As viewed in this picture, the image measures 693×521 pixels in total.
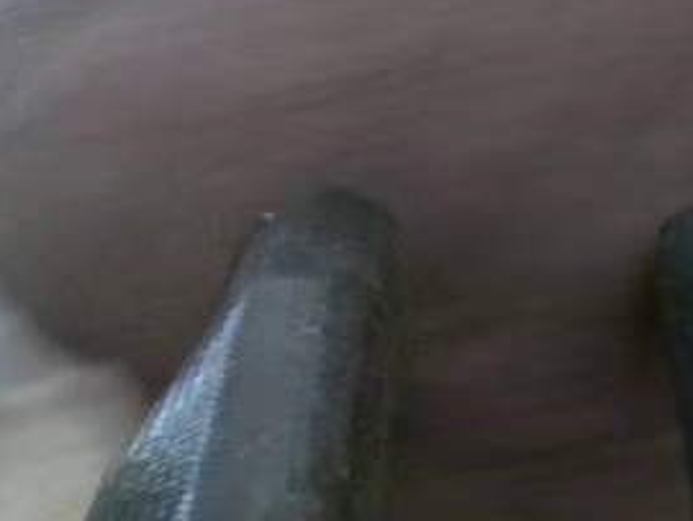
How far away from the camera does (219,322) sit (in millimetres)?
74

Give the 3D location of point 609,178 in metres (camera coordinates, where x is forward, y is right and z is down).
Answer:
(0.101, 0.026, -0.008)

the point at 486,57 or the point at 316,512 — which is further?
the point at 486,57

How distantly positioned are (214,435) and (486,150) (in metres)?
0.049

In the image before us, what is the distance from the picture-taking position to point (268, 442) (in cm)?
6.3

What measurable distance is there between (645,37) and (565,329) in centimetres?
3.1

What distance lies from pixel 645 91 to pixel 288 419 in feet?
0.184

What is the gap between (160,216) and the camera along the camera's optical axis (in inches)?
4.31

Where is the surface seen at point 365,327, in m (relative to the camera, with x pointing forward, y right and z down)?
(0.072, 0.001, 0.005)

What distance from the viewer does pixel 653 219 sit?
10.1cm

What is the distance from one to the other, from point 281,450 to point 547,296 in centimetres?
4.9

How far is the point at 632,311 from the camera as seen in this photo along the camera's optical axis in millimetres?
103

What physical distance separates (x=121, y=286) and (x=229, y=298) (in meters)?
0.039

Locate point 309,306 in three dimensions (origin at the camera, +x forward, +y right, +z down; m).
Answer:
(0.073, -0.002, 0.003)

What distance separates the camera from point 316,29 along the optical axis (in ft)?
0.344

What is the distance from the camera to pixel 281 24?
10.6 cm

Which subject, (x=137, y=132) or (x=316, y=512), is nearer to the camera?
(x=316, y=512)

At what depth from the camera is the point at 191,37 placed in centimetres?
10.8

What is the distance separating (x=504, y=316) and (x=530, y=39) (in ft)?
0.093

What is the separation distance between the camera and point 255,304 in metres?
0.074
